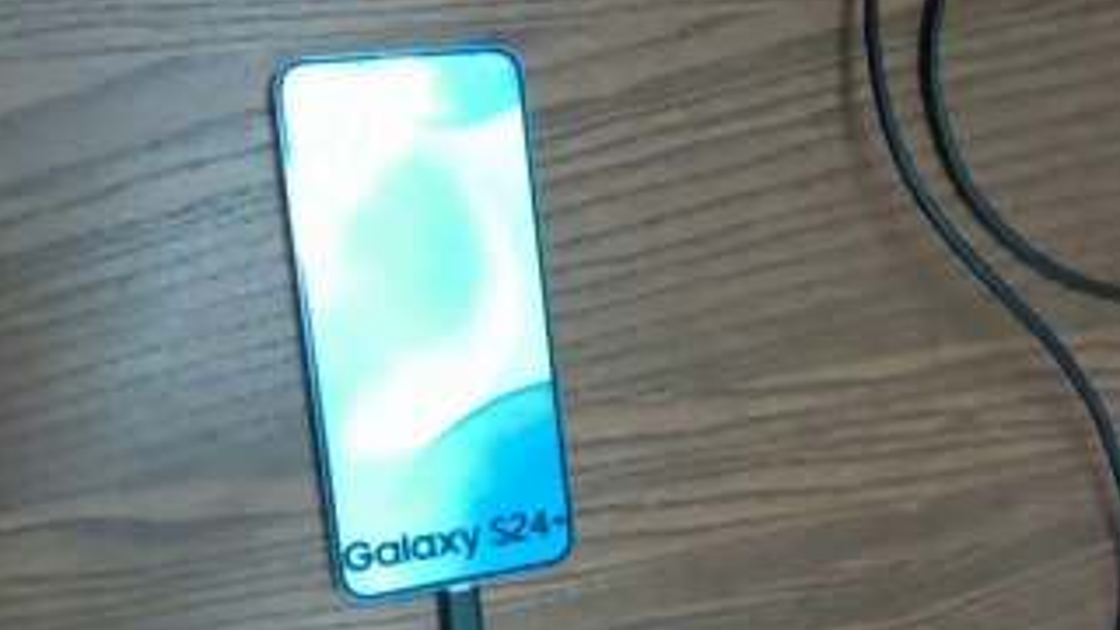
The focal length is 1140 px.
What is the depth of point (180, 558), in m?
0.329
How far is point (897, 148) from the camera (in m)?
0.380
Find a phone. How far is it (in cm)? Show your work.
Position in the image: (407, 162)
Endpoints: (395, 55), (457, 583)
Apparent size = √((457 - 395)² + (583 - 55)²) = 532 px
Physical size ≈ 15.7 cm
Distance = focal length × physical size / apparent size = 1140 × 15.7 / 532 = 33.6 cm
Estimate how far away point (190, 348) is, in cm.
32.6
